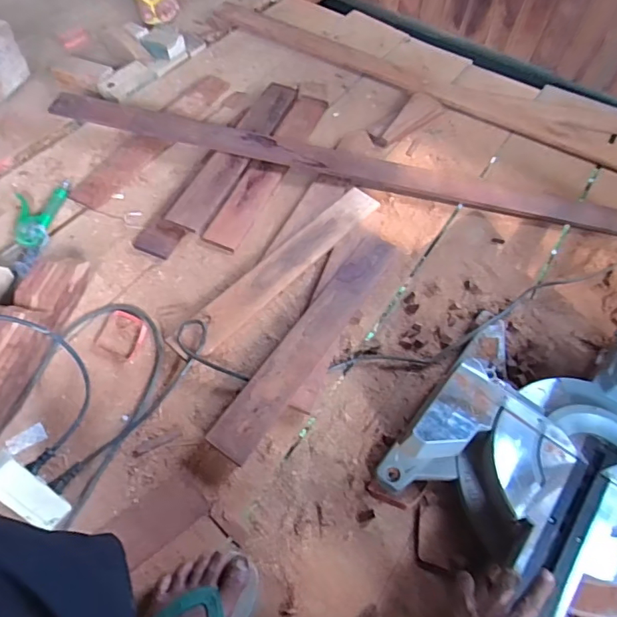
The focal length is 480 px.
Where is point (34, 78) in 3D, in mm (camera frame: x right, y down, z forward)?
(-639, -538, 1117)

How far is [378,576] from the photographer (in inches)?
23.58

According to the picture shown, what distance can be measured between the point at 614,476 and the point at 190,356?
58.4cm

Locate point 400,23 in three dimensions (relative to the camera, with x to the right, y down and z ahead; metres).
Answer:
(0.267, -0.827, 1.387)

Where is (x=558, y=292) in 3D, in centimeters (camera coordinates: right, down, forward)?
(44.4, -2.9, 84.9)

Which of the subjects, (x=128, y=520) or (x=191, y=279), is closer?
(x=128, y=520)

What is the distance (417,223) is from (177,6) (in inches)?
37.22

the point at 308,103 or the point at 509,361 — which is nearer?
the point at 509,361

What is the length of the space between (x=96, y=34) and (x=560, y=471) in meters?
1.38

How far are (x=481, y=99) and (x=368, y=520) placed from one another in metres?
0.98

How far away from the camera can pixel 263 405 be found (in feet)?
2.20

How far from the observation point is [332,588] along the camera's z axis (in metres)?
0.59

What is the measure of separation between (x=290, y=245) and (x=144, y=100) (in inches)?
21.97

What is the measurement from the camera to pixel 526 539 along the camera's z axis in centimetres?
56.0

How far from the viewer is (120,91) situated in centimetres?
108.7

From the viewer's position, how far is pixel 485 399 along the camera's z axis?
64.5 cm

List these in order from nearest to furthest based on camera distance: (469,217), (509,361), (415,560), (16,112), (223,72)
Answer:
(415,560), (509,361), (469,217), (16,112), (223,72)

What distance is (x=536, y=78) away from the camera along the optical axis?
4.264ft

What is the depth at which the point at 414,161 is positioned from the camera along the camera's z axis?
102.8 centimetres

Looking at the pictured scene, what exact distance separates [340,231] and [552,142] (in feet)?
1.86

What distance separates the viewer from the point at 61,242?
0.85m

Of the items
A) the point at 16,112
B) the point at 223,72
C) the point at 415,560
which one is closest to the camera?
the point at 415,560

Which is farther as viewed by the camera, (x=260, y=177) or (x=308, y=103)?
(x=308, y=103)
